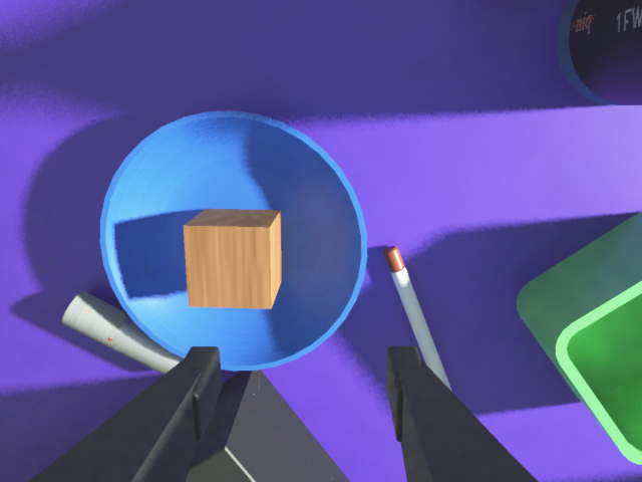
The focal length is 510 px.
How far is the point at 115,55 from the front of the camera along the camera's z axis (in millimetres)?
266

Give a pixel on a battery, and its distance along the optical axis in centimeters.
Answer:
[116,331], 28.5 centimeters

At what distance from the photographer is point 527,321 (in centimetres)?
27.5

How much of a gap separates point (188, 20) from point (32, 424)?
0.27 metres

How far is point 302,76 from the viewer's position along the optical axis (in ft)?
0.87

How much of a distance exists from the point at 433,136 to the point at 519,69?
0.173 ft

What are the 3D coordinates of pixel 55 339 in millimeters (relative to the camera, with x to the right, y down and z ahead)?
(-161, 60, 310)

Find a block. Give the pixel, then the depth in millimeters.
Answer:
(233,258), 244 millimeters

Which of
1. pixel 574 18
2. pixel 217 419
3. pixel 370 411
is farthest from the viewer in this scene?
pixel 370 411

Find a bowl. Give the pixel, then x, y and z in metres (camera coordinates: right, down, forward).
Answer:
[234,179], at (-0.047, -0.033, 0.276)

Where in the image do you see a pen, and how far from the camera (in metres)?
(414,312), 0.286 metres

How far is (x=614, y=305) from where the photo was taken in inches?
9.03

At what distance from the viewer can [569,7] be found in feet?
0.80

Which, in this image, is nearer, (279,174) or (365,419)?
(279,174)

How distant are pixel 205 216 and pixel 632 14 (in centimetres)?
20.1

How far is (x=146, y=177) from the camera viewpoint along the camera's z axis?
264mm

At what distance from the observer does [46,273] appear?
0.30 meters

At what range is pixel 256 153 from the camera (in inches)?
10.48

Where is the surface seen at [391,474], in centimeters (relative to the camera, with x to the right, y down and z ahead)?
(4.5, 14.8, 32.4)

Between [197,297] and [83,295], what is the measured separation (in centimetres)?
8.3
